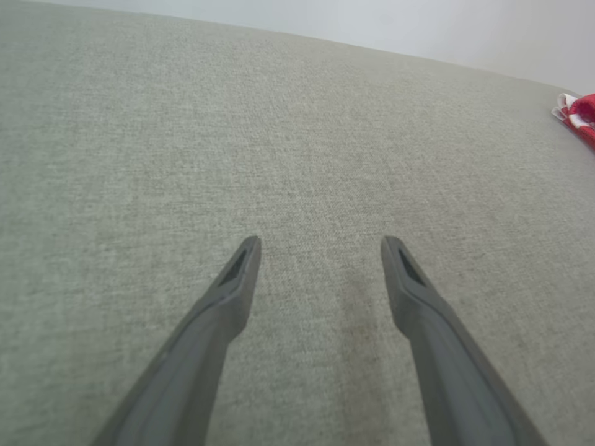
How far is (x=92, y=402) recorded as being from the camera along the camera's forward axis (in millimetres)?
78

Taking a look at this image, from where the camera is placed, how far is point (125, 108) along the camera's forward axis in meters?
0.143

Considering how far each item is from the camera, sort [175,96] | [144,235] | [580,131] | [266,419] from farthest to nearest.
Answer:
1. [580,131]
2. [175,96]
3. [144,235]
4. [266,419]

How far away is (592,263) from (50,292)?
24.3 centimetres

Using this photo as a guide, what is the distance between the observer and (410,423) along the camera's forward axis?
0.091 m

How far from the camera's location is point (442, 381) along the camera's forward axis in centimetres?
6.1

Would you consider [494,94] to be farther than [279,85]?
Yes

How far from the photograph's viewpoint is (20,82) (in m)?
0.142

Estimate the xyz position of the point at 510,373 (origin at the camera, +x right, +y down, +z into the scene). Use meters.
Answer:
(0.079, 0.056, 0.108)

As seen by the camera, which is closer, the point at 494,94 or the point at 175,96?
the point at 175,96

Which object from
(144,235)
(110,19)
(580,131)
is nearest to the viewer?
(144,235)

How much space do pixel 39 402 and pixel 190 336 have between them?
0.150 ft

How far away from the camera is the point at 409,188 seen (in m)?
0.152

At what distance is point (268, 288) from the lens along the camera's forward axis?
0.104 meters

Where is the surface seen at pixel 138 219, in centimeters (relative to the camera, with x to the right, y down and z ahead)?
(-5.6, -0.1, 10.8)

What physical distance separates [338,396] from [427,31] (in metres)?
0.603

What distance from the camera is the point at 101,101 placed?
0.468 feet

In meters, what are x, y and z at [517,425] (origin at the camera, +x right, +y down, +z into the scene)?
(0.038, 0.035, 0.049)

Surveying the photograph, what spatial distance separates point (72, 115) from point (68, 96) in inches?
0.63

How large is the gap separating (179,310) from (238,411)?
3.3 cm

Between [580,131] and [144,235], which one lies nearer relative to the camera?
[144,235]

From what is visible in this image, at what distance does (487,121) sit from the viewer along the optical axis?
24.0 centimetres

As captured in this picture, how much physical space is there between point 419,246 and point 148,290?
105 mm
